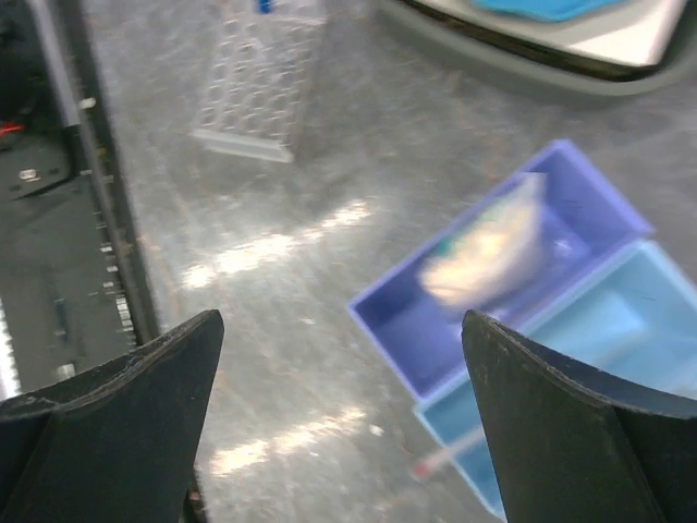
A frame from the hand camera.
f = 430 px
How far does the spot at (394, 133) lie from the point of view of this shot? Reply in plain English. The scene depth at the spot at (394, 133) is 349 mm.
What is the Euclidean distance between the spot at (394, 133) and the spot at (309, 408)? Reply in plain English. The estimated distance from the spot at (309, 408) to the spot at (394, 133) is 231 mm.
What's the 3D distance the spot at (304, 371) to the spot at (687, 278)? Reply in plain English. The spot at (687, 278) lies at a distance from the spot at (304, 371) of about 293 mm.
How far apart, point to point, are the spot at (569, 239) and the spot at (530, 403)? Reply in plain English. A string stretched from the spot at (569, 239) to the spot at (530, 403) would measure 258 mm.
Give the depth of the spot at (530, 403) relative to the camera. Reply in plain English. Measured from the camera, the spot at (530, 403) is 95 mm away.
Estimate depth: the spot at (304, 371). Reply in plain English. The z-distance from the camera to the spot at (304, 371) is 339 mm.
